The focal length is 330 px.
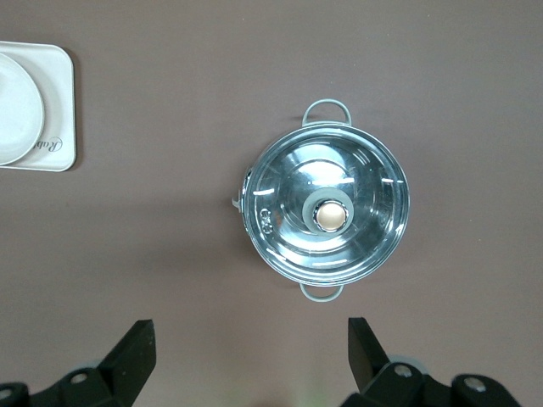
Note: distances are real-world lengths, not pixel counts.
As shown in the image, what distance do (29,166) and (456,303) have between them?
2.761 feet

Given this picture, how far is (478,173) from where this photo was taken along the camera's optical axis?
0.585 meters

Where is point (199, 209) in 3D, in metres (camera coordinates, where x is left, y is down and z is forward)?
(0.137, 0.008, 0.610)

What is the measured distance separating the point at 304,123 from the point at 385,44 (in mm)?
230

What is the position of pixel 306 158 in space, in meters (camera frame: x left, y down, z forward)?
(-0.057, -0.081, 0.568)

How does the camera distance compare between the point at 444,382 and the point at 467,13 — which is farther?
the point at 444,382

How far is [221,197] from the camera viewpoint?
0.605 metres

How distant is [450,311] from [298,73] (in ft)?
1.733

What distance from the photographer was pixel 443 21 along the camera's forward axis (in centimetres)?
54.9

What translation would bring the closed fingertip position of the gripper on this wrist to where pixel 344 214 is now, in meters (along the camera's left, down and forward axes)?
(-0.102, -0.048, 0.260)

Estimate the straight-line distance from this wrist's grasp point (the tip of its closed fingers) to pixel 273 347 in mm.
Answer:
532

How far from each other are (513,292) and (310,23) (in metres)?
0.621

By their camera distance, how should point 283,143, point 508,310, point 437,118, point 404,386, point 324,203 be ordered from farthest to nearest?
point 508,310, point 437,118, point 283,143, point 324,203, point 404,386

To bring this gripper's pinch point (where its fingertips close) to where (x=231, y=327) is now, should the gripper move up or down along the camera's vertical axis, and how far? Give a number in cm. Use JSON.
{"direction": "down", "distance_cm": 18.2}

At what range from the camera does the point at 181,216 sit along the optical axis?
24.11 inches

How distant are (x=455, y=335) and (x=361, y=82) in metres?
0.512

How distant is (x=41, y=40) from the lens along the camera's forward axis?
57.1 centimetres

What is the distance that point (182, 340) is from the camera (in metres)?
0.649

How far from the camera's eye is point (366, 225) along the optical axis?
554 mm

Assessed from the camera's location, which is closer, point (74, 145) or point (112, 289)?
point (74, 145)

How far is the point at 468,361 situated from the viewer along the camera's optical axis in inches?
25.18

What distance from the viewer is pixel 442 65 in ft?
1.836

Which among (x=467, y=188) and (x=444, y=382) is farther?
(x=444, y=382)

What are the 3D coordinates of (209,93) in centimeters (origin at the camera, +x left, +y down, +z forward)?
(11.4, -19.6, 57.8)

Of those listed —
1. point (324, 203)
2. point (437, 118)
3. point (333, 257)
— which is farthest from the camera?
point (437, 118)

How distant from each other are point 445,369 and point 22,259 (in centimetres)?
85.8

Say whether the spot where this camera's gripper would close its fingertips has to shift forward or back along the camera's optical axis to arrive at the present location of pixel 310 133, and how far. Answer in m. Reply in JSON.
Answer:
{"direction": "forward", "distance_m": 0.306}
